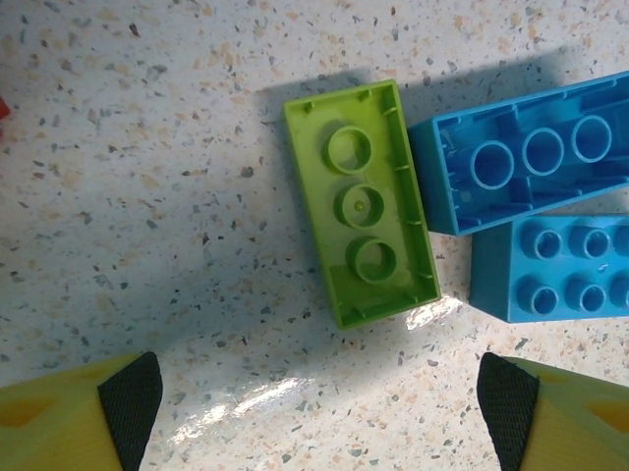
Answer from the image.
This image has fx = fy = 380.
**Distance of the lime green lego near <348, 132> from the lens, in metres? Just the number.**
0.107

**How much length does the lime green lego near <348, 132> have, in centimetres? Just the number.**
6.4

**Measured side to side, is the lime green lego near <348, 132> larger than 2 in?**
No

